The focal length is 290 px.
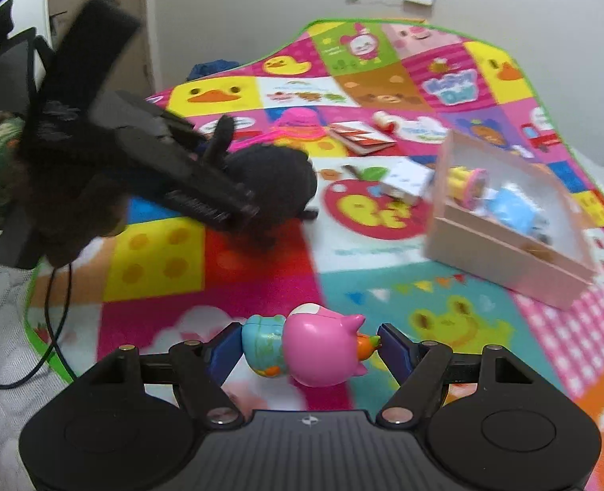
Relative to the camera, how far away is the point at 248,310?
0.23 meters

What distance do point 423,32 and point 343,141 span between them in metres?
0.53

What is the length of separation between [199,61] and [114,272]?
2.02m

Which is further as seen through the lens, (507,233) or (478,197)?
(478,197)

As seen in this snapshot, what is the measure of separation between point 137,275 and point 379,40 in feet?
2.65

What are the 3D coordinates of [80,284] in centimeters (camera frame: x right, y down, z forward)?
(-21.6, 3.6, 22.7)

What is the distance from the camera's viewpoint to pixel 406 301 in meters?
0.24

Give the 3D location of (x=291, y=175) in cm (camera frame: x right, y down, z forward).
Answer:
(-0.7, -4.9, 20.4)

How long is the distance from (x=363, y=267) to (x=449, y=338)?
0.326 feet

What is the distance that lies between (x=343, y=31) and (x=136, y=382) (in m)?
0.92

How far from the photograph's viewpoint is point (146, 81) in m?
1.85

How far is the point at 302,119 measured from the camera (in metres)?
0.43

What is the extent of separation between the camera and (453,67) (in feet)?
1.95

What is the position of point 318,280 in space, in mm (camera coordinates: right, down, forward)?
(14, 30, 248)

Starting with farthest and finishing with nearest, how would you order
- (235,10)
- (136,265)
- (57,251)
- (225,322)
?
1. (235,10)
2. (136,265)
3. (225,322)
4. (57,251)

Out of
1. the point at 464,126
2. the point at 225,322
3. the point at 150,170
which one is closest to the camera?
the point at 150,170

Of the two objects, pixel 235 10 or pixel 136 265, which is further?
pixel 235 10

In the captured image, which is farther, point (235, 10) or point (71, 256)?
point (235, 10)

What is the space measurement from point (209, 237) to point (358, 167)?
0.717 ft

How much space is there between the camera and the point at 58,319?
197mm

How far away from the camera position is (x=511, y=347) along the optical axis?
0.668 feet

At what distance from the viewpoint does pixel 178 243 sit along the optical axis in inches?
10.62

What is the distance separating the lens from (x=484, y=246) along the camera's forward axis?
23.8 cm
